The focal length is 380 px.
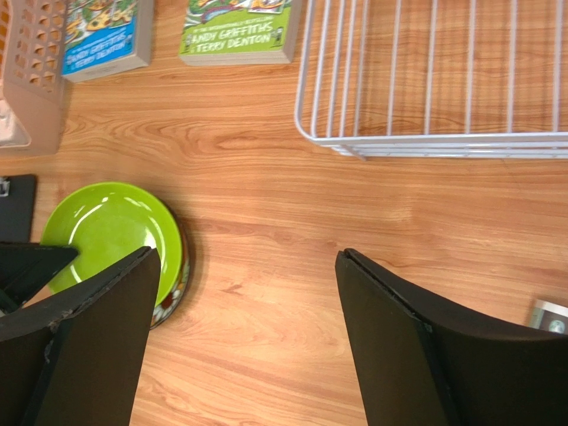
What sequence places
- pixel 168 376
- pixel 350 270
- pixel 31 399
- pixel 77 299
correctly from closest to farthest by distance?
pixel 31 399 < pixel 77 299 < pixel 350 270 < pixel 168 376

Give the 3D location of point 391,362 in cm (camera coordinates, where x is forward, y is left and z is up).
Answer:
(9.5, -2.6, -3.6)

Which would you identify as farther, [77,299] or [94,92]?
[94,92]

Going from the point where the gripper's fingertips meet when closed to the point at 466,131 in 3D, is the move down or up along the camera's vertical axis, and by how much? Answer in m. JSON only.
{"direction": "up", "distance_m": 0.086}

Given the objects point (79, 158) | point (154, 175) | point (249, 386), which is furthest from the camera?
point (79, 158)

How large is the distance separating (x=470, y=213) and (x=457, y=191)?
0.069 feet

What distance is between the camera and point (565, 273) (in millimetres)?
314

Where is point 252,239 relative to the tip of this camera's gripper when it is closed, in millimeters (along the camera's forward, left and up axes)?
(245, 17, -11)

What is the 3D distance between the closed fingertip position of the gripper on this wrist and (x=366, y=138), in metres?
0.140

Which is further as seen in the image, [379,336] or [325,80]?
[325,80]

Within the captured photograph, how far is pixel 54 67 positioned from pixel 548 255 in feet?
1.959

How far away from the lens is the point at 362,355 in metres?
0.119

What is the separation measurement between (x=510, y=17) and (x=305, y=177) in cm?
22.4

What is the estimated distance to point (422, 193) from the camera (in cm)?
35.2

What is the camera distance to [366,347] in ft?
0.375

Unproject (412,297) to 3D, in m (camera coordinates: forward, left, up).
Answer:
(0.095, -0.030, -0.020)

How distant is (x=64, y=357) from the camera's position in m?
0.073

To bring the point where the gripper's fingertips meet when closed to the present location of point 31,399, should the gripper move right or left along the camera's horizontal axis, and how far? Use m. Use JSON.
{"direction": "left", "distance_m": 0.028}

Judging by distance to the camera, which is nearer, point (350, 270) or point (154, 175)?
point (350, 270)

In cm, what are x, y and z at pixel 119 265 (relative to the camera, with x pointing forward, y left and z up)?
(11.7, 5.2, -1.7)

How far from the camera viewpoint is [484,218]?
33.5 centimetres

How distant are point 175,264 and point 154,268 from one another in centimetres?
25.8

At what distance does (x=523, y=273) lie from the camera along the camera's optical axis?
32.1 cm

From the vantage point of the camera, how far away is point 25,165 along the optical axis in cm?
51.4

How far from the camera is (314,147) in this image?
388 millimetres

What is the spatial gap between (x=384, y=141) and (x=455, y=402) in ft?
0.695

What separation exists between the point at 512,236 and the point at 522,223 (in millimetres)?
13
